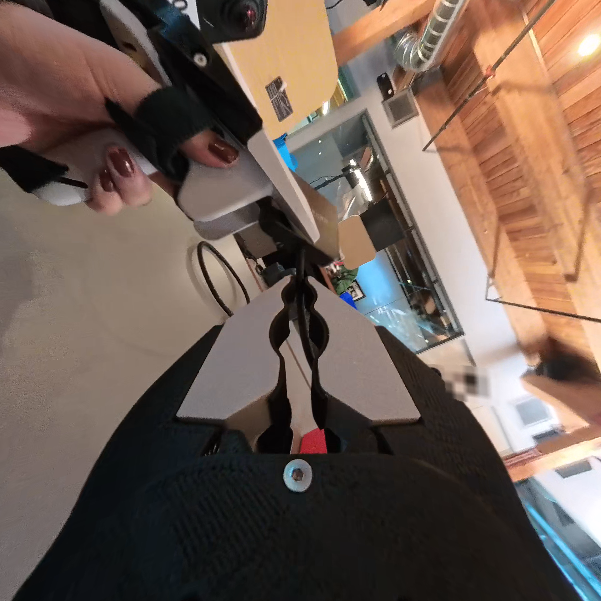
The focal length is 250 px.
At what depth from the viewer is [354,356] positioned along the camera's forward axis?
0.270 ft

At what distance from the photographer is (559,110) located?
7.622ft

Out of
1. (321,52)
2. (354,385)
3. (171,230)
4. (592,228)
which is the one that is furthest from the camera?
(592,228)

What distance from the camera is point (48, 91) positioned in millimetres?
104

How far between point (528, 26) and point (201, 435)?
10.177 feet

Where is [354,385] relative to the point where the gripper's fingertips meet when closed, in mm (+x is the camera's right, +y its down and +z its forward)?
(16, 38, -80)

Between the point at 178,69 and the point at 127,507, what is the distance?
0.17 metres

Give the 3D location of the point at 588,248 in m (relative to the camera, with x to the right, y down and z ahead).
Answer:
(2.808, -0.509, 2.463)

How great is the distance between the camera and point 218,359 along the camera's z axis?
3.21 inches

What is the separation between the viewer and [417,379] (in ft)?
0.24

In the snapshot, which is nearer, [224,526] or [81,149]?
[224,526]

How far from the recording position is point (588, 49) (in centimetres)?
178.9

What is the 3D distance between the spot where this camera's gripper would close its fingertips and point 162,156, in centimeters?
9.2

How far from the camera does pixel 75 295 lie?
0.549 feet

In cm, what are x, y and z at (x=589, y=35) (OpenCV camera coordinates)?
(220.7, -202.6, 192.6)

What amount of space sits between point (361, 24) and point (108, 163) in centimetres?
344.2

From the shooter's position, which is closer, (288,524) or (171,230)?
(288,524)

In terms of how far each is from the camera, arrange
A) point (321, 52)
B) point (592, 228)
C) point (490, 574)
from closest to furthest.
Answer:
point (490, 574), point (321, 52), point (592, 228)

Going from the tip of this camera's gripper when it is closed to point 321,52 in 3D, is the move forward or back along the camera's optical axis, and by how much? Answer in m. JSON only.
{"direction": "forward", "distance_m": 0.377}

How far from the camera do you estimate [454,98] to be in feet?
11.14

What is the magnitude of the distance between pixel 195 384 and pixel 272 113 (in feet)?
2.13

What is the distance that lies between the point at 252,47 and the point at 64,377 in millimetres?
613

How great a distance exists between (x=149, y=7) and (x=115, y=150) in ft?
0.20

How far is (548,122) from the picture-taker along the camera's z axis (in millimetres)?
2346

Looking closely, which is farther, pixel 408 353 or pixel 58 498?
pixel 58 498

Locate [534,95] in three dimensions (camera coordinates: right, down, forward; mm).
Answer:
(2162, -1898, 2329)

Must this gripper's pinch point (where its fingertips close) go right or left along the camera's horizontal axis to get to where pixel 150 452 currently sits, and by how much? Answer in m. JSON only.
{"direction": "left", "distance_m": 0.034}
